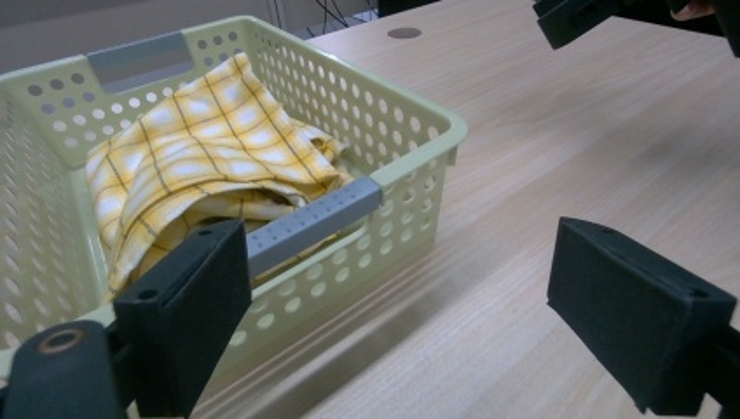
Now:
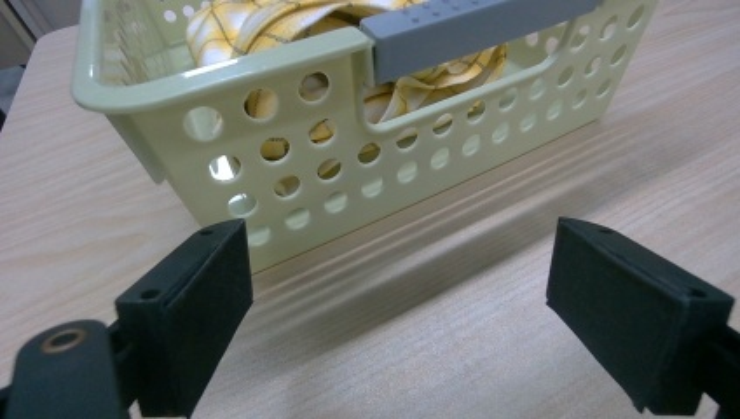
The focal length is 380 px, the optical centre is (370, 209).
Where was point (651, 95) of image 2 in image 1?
[475, 209]
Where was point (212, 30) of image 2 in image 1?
[107, 177]
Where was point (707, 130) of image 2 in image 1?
[507, 242]
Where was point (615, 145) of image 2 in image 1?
[441, 263]
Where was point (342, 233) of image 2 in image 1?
[219, 372]
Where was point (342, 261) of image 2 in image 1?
[219, 399]
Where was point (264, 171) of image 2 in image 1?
hidden
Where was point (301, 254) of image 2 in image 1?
hidden
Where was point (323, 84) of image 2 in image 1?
hidden
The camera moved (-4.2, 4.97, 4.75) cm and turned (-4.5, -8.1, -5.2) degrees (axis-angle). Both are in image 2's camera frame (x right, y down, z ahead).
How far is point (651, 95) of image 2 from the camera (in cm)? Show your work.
Same point in image 1: (475, 209)
Lens distortion: small
Corrected for the turn = (475, 209) rotated by (4.5, 8.1, 5.2) degrees = (537, 191)
Shift in x = 537 - 651 = -114 px
Pixels from centre = 537 - 370 = 167 px
Depth = (focal length × move right - pixels from centre × move ahead) / shift = (380 × (-4.2) - 167 × 4.75) / (-114) = (-1596 - 793.25) / (-114) = -2389.25 / (-114) = 21.0 cm
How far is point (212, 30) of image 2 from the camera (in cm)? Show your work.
Same point in image 1: (107, 177)
Lens distortion: small
Corrected for the turn = (107, 177) rotated by (4.5, 8.1, 5.2) degrees = (182, 131)
Shift in y = 131 - 30 = 101 px
Pixels from centre = 131 - 209 = -78 px
Depth = (focal length × move down - pixels from centre × move ahead) / shift = (380 × 4.97 - (-78) × 4.75) / 101 = (1888.6 - (-370.5)) / 101 = 2259.1 / 101 = 22.4 cm
